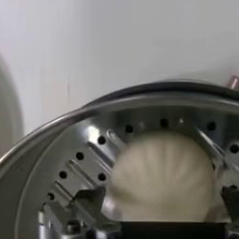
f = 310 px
**Question:** Distance of the baozi at pixel (160,177) from the lens? No need to be exact. Answer in a sentence.
**Answer:** The camera is separated from the baozi at pixel (160,177) by 228 millimetres.

**Question:** Which has the lower depth value, pixel (200,141) or pixel (190,231)? Answer in a sentence.
**Answer:** From the camera's viewpoint, the closer of pixel (200,141) and pixel (190,231) is pixel (190,231).

**Question:** Where along the depth axis is pixel (86,88), counting from the camera? No need to be exact. Tell me briefly.
**Answer:** Pixel (86,88) has a depth from the camera of 401 millimetres.

**Question:** Give me the direct distance from the baozi at pixel (160,177) to pixel (133,102). No need to be exact. Answer in a sentence.
**Answer:** The estimated distance from pixel (133,102) to the baozi at pixel (160,177) is 84 millimetres.

**Question:** Tell me the distance from the viewpoint to pixel (168,117). No need to be exact. Answer in a sentence.
**Answer:** Relative to the camera, pixel (168,117) sits at a depth of 234 millimetres.

**Question:** Farther one, pixel (141,191) or pixel (133,102)? Answer in a sentence.
**Answer:** Looking at pixel (141,191) and pixel (133,102), the one further back is pixel (141,191).

**Question:** Estimate how far from the lens pixel (165,191) is. No need to be exact. Tell me briefly.
**Answer:** Pixel (165,191) appears at a camera distance of 226 millimetres.

**Question:** Kindly provide the distance between pixel (190,231) and pixel (168,117). No need to be exact. Answer in a sentence.
**Answer:** In the real scene, pixel (190,231) and pixel (168,117) are separated by 98 millimetres, point to point.

